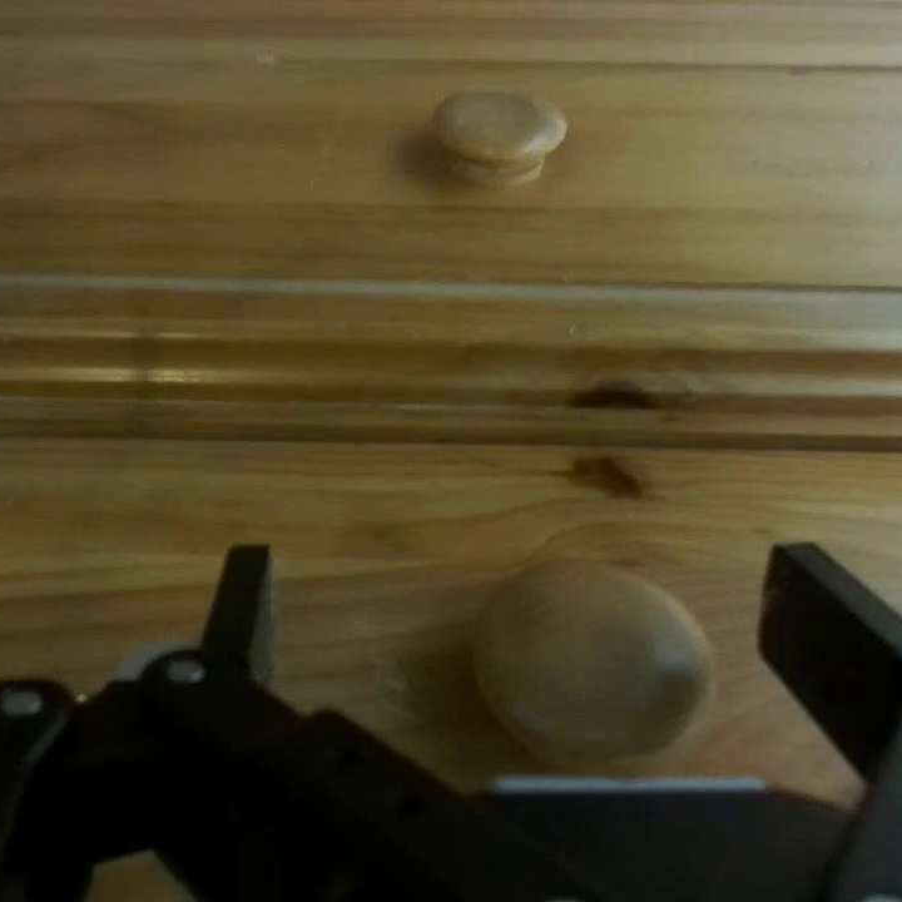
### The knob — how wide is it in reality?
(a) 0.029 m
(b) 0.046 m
b

